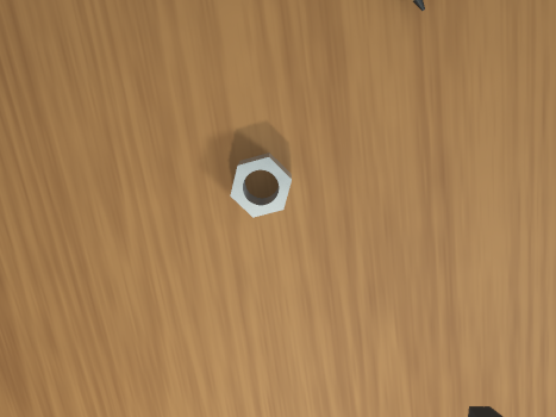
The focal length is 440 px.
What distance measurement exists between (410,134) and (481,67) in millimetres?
52

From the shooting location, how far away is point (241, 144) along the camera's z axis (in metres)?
0.265

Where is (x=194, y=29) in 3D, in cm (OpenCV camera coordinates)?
(-4.7, -10.2, 24.7)

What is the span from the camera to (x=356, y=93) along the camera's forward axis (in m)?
0.256

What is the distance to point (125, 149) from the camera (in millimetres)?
266

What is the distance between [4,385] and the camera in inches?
12.31

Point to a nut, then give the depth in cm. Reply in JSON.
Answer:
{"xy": [255, 201], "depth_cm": 26.2}

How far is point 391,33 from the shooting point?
0.812 feet

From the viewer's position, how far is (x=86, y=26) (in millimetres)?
247

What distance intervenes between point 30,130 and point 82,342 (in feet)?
0.482

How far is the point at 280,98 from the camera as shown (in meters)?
0.257

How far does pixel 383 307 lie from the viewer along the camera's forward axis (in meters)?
0.293

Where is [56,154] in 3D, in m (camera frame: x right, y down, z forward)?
(-0.137, -0.034, 0.267)
